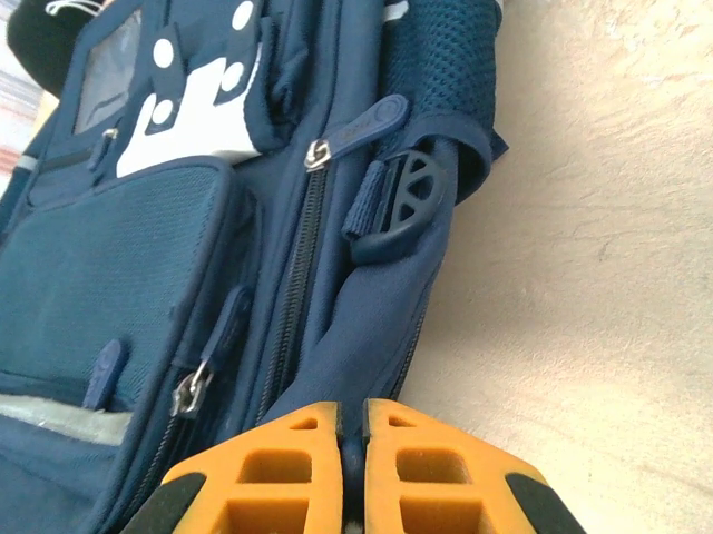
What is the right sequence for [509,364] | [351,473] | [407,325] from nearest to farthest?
[351,473]
[407,325]
[509,364]

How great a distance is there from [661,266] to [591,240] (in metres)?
0.02

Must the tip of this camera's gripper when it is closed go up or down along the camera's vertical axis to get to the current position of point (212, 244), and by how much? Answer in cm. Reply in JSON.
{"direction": "up", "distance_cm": 4.3}

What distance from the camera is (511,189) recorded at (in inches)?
7.34

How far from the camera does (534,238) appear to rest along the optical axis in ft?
0.58

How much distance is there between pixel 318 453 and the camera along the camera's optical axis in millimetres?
69

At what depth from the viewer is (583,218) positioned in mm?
167

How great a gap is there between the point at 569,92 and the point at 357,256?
123 mm

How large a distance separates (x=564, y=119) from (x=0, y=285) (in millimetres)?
323

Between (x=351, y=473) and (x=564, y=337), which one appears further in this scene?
(x=564, y=337)

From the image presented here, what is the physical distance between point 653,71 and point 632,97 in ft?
0.04

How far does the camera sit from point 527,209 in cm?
18.0

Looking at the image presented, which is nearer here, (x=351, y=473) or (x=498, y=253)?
(x=351, y=473)

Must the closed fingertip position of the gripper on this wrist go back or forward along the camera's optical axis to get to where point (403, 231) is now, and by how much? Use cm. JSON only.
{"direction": "forward", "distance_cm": 2.7}

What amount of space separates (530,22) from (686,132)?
86 millimetres

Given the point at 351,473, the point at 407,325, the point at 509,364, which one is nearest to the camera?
the point at 351,473

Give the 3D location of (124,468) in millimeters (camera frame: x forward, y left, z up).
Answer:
(133, 73, -63)

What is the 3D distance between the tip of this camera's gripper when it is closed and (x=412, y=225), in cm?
5.5

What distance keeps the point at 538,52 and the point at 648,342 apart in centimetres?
13.1

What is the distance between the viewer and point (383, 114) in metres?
0.14

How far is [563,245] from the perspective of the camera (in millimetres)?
170

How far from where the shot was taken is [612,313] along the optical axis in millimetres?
155

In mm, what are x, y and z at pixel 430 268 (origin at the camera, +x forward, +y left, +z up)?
(123, -20, -1)

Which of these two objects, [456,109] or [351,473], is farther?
[456,109]

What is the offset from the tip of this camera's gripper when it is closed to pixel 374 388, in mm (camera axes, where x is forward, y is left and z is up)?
(25, -3, 2)

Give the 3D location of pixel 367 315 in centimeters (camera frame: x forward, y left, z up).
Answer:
(12.1, -0.2, -1.4)

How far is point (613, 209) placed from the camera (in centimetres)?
16.2
